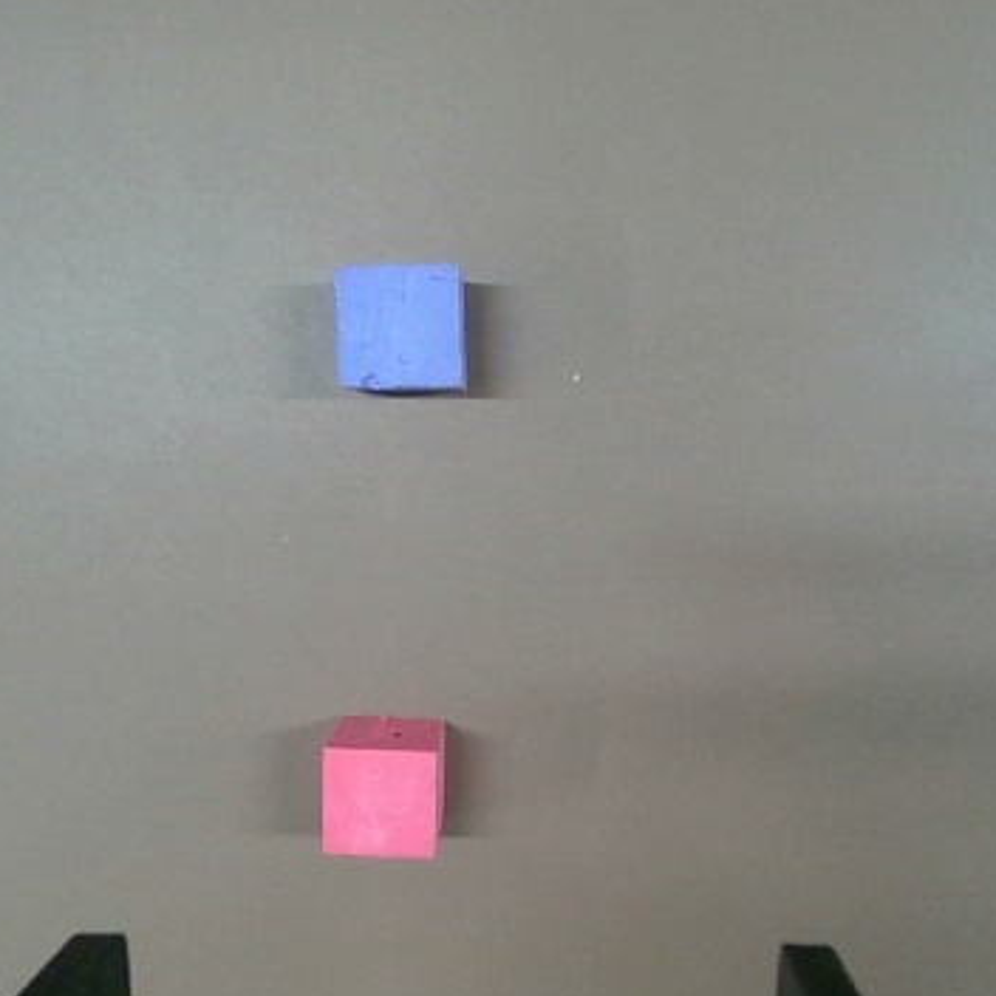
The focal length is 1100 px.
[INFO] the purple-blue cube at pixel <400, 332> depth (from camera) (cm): 54
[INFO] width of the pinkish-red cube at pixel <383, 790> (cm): 6
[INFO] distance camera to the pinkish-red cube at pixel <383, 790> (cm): 58
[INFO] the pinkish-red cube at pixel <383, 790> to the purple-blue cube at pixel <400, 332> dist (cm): 24
